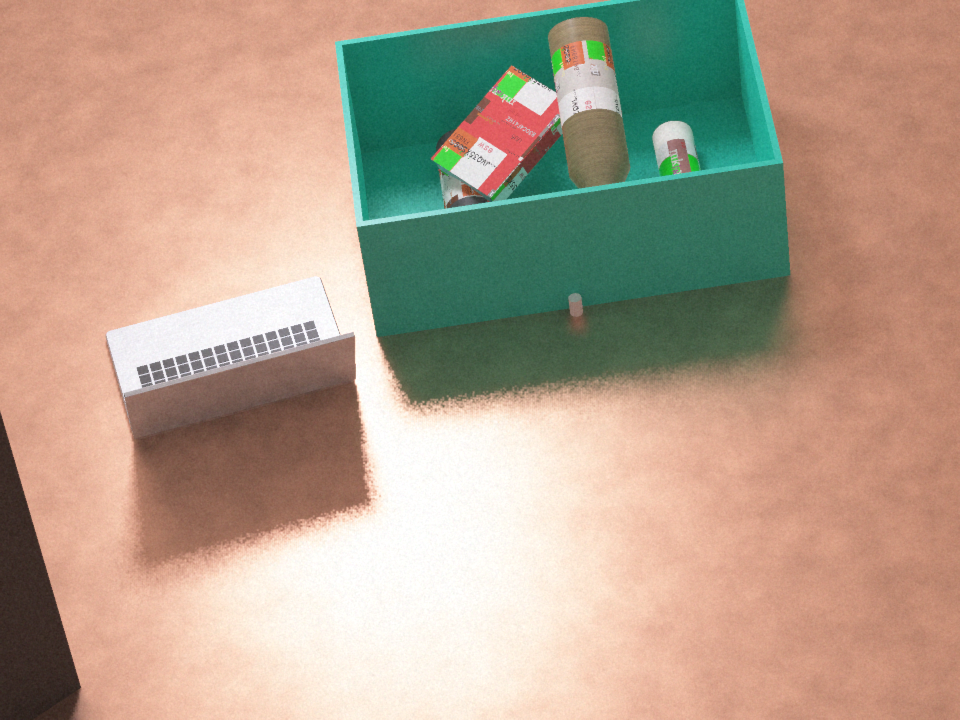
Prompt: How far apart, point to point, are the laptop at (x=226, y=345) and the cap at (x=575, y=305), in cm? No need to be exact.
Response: roughly 50 cm

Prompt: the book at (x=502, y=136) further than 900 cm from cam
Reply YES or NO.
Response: NO

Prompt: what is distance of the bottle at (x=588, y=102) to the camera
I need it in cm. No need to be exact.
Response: roughly 522 cm

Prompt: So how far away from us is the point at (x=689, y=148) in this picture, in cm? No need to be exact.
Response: roughly 538 cm

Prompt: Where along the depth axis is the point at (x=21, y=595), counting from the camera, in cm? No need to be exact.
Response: roughly 468 cm

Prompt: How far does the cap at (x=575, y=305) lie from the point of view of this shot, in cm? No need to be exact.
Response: roughly 523 cm

